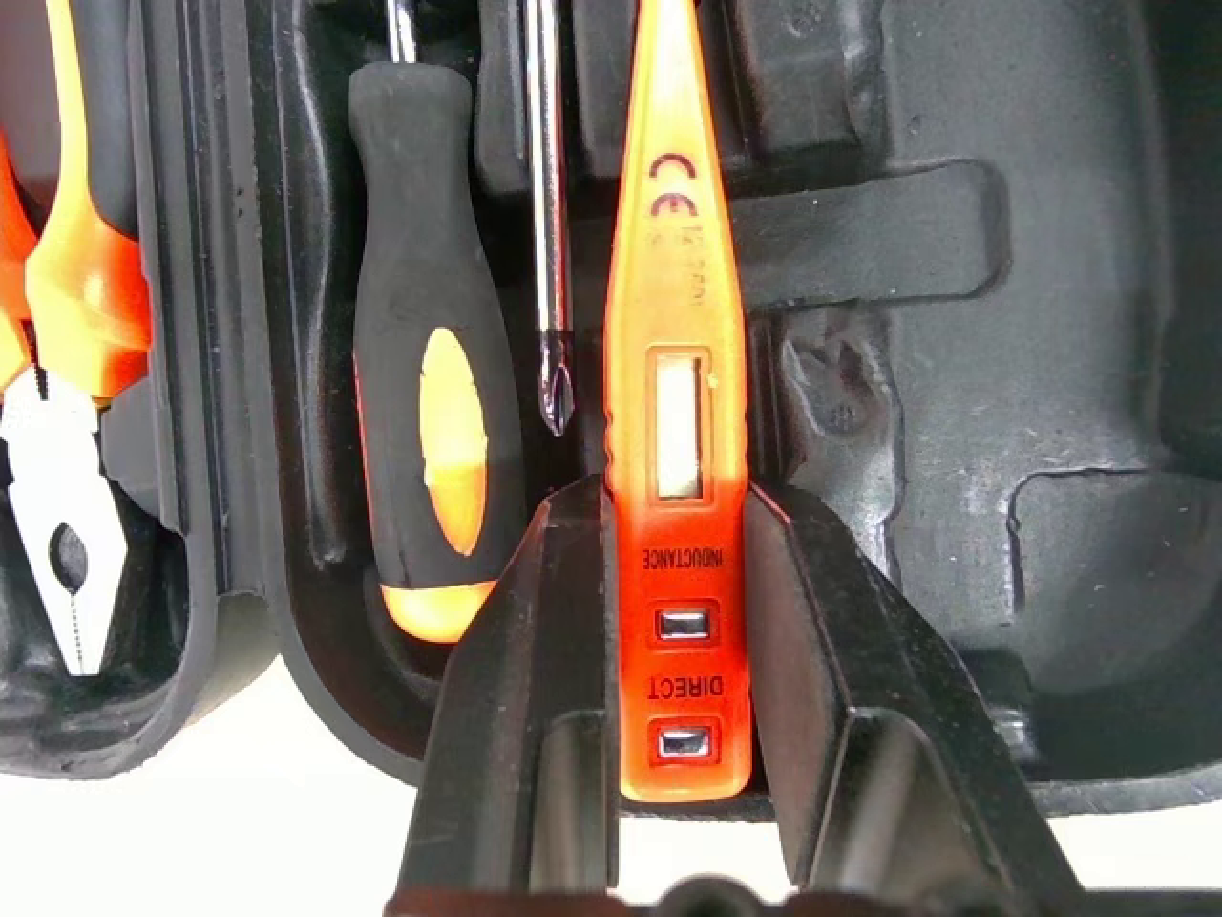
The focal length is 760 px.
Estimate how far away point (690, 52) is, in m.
0.092
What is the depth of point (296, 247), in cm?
10.9
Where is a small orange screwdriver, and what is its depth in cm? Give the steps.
Pixel: (673, 383)
Edge pixels: (606, 402), (745, 399)
Apparent size = sqrt((745 - 606)**2 + (402 - 399)**2) = 139 px
Actual size ~ 1.7 cm
Distance = focal length * actual size / apparent size = 760 * 1.7 / 139 = 9.3 cm
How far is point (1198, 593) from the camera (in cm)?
10.7
